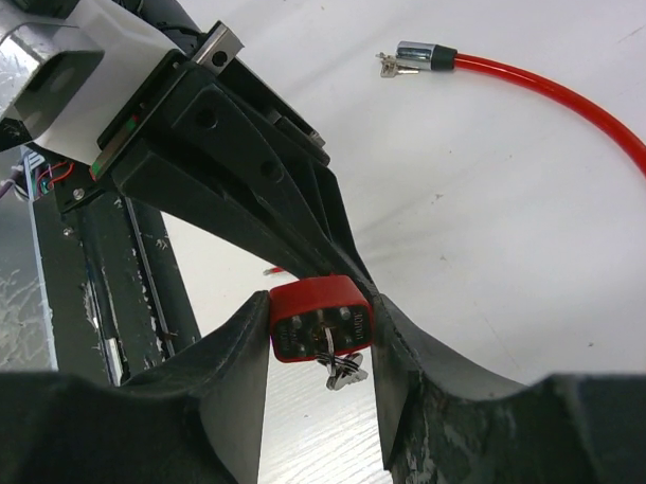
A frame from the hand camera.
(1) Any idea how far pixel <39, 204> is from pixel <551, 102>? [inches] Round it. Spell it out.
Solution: Twenty-four inches.
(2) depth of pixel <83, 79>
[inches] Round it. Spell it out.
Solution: Five inches.
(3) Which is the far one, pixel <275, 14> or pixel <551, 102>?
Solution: Pixel <275, 14>.
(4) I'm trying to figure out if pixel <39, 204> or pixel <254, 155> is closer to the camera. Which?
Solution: Pixel <254, 155>.
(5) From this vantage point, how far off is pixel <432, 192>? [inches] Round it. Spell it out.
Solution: Fifteen inches.
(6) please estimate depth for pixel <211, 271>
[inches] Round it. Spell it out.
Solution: Seventeen inches.
